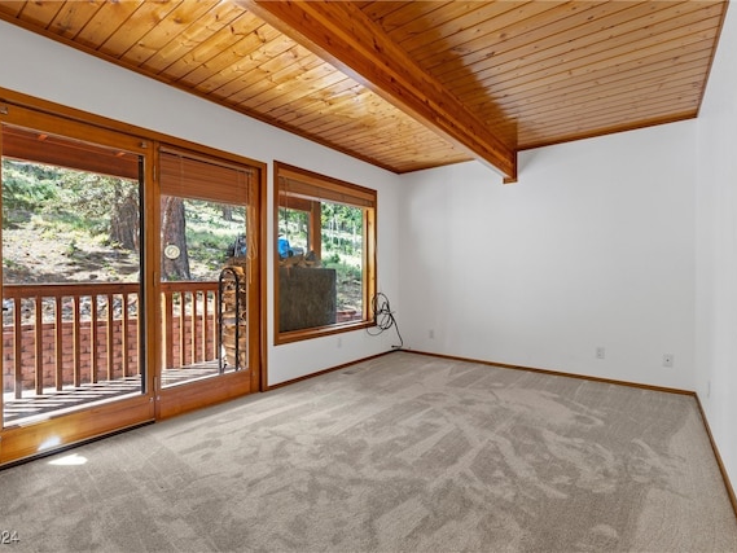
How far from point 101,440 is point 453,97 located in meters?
3.51

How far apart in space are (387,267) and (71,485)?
3938mm

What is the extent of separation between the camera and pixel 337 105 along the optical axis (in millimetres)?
3251

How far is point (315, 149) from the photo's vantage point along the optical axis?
4.14 metres

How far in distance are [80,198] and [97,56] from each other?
2.97ft

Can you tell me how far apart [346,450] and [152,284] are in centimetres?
177

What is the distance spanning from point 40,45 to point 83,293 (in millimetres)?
1715

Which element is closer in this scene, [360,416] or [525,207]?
[360,416]

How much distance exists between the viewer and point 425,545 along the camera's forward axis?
5.17ft

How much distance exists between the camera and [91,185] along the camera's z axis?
2.55m

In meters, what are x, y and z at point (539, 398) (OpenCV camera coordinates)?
(1.46, 1.05, 3.39)

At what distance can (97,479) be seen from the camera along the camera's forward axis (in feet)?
6.62

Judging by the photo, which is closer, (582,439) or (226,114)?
(582,439)

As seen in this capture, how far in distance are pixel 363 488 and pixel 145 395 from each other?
1.76 m

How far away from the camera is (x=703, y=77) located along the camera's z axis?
2820mm

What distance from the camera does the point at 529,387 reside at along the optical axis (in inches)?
145

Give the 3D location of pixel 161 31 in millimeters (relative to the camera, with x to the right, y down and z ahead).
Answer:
(-1198, -1413, 2232)

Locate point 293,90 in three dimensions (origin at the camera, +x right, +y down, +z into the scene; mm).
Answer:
(-574, -1419, 2965)

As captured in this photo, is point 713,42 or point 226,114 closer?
point 713,42

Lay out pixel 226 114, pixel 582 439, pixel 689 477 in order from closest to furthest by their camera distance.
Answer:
pixel 689 477
pixel 582 439
pixel 226 114

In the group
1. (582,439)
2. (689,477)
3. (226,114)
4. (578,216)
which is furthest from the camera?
(578,216)

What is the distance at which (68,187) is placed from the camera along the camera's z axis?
2471mm

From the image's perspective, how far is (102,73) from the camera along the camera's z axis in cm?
248
